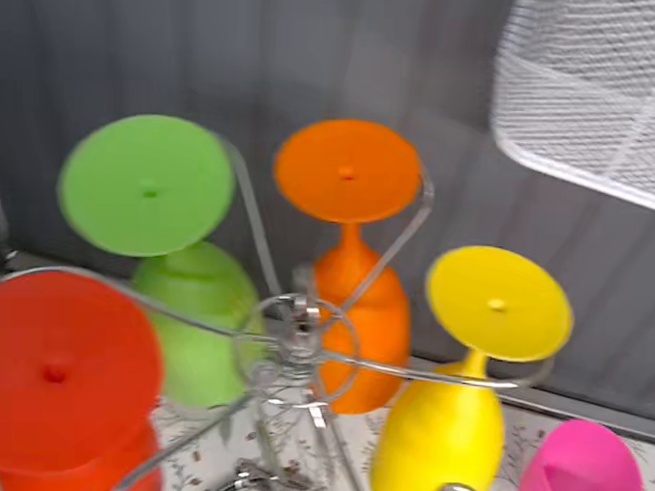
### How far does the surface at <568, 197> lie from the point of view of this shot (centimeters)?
About 53.9 cm

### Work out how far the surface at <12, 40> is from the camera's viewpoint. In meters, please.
About 0.564 m

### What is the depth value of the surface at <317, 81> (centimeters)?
About 52.3 cm

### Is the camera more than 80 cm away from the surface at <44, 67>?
No

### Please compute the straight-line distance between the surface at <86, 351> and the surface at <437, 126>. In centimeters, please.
About 34.1 cm

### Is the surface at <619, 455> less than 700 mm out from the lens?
Yes

